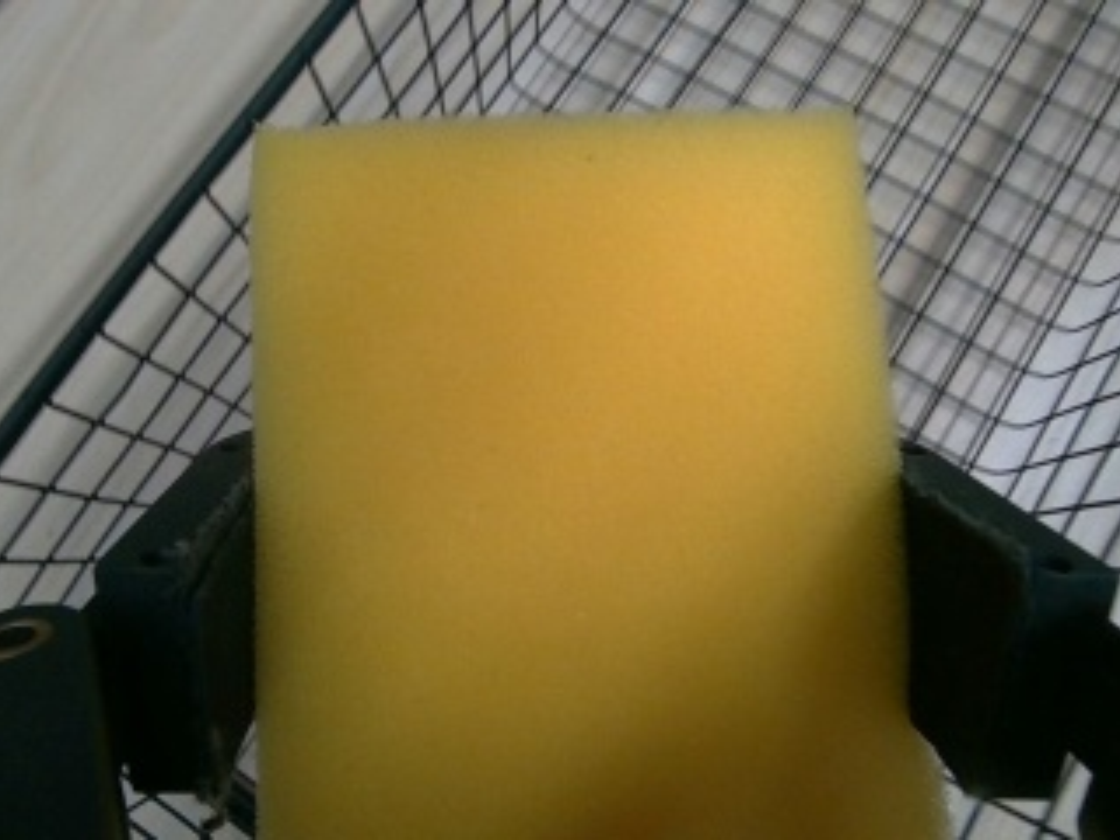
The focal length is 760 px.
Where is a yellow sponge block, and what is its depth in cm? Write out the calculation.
Position in the image: (582, 603)
Endpoints: (256, 484), (893, 475)
Span in pixels = sqrt((893 - 256)^2 + (484 - 475)^2) = 637 px
Real span ≈ 6.5 cm
Distance = focal length * real span / span in pixels = 760 * 6.5 / 637 = 7.8 cm
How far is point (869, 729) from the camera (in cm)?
7.6
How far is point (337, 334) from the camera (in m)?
0.077
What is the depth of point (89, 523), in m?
0.175
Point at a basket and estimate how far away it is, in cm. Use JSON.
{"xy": [1048, 110], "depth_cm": 18.5}
